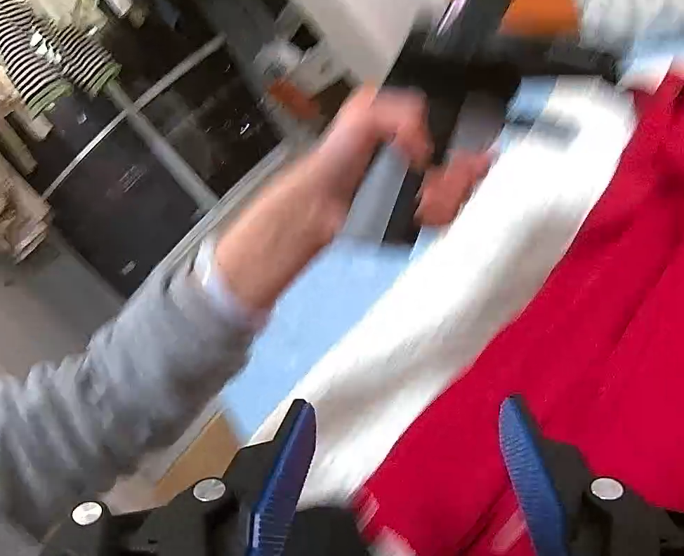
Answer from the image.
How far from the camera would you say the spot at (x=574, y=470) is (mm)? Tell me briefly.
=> It's about 77 mm away.
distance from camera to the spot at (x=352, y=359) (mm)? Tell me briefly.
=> About 525 mm from the camera.
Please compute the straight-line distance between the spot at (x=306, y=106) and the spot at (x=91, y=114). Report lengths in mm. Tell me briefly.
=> About 1433 mm, straight-line.
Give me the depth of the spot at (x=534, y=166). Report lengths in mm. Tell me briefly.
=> The spot at (x=534, y=166) sits about 552 mm away.
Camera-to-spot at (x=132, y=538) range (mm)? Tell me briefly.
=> Approximately 69 mm.
